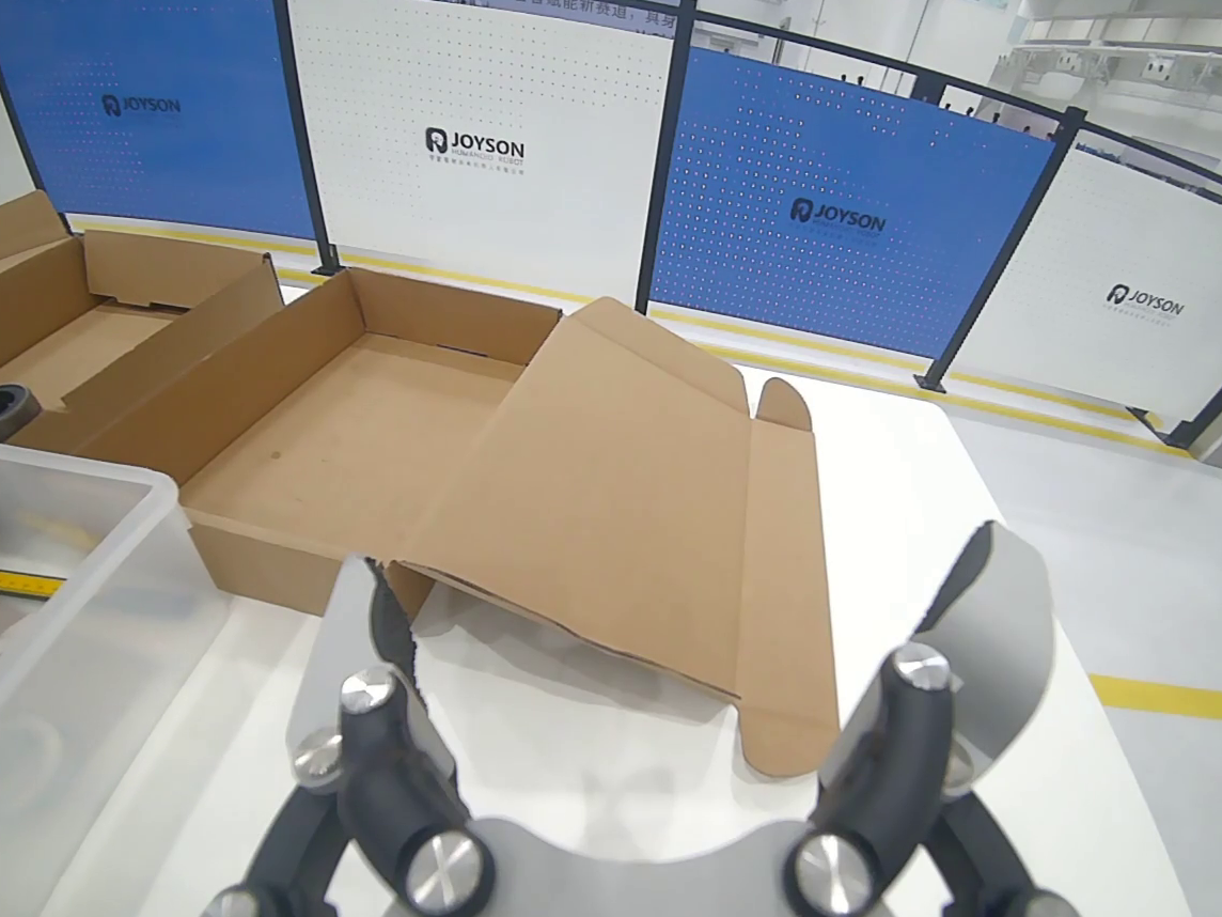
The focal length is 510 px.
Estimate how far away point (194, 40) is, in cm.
173.6
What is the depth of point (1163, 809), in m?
1.122
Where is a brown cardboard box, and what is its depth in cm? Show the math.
Position in the image: (586, 470)
Edges: (190, 366), (825, 583)
Apparent size = √((825 - 190)² + (583 - 366)²) = 671 px
Actual size ≈ 48.1 cm
Depth = focal length × actual size / apparent size = 510 × 48.1 / 671 = 36.6 cm
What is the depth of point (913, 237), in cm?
208.6
